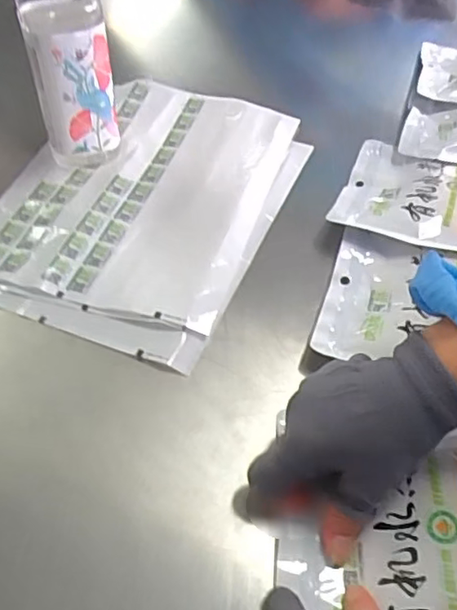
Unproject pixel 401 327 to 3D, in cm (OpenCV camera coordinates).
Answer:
(12.3, 1.6, 41.1)

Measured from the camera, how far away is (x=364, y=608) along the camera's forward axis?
30.8 cm

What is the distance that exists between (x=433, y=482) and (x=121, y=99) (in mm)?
470

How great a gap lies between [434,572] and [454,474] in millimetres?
57

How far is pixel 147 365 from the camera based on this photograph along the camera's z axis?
1.344ft

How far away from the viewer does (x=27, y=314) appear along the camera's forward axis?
0.436 metres

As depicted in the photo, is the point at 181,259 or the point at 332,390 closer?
the point at 332,390

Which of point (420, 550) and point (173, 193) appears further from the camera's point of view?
point (173, 193)

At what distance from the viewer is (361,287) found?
452mm

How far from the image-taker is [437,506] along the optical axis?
1.066ft

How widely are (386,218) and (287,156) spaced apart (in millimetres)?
131

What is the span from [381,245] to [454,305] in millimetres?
175

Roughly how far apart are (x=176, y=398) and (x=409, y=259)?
217mm

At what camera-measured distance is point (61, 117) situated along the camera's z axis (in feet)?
1.635

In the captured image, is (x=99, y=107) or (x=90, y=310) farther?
(x=99, y=107)

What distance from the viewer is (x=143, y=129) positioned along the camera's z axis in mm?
583

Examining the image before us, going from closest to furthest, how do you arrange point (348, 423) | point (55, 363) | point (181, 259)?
point (348, 423), point (55, 363), point (181, 259)

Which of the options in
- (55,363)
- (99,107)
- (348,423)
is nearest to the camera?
(348,423)

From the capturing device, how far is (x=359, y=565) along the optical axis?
0.327m

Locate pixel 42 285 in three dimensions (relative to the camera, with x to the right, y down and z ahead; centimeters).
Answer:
(-14.0, -1.4, 44.7)

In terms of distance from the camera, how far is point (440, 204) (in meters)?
0.483

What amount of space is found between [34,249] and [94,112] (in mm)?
132

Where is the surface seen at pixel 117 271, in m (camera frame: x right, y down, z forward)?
(-0.086, -0.026, 0.460)
